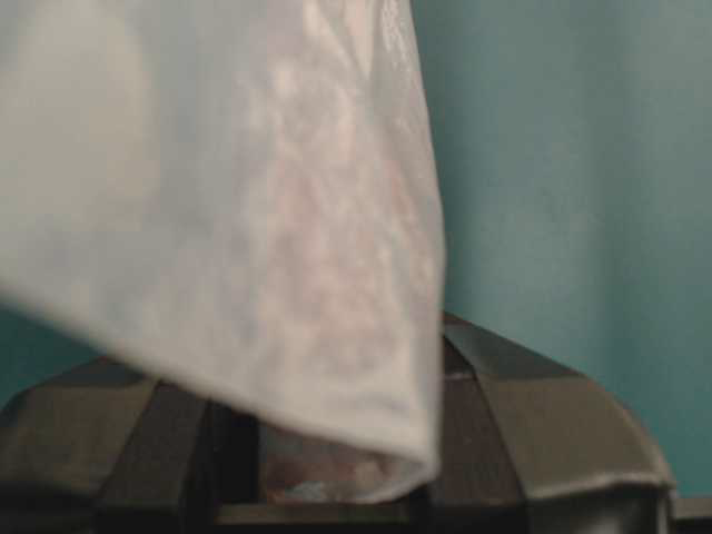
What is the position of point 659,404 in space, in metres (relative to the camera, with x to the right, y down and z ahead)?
(0.087, 0.039, 0.194)

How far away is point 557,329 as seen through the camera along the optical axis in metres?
0.200

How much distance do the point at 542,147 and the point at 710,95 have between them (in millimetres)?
64

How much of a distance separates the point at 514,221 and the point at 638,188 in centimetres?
4.2

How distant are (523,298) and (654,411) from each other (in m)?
0.046

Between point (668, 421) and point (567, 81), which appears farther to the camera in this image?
point (567, 81)

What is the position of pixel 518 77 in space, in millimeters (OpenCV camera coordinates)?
(58, -61, 233)

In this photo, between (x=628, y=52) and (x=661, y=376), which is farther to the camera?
(x=628, y=52)

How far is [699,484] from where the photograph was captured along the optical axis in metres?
0.186

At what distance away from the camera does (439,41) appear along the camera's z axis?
0.236 metres

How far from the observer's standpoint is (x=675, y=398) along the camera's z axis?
0.194m

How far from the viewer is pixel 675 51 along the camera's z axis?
0.789ft

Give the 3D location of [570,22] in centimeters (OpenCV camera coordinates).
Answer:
(7.8, -8.2, 24.2)

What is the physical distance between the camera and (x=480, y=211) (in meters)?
0.213

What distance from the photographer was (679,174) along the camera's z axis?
22.3cm

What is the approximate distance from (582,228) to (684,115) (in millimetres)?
58

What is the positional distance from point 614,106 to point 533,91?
2.7 centimetres

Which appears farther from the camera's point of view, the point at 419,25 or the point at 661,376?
the point at 419,25

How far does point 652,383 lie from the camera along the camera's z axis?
0.196 metres

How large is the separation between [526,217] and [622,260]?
31mm

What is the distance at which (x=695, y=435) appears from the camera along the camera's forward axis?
19.1 centimetres
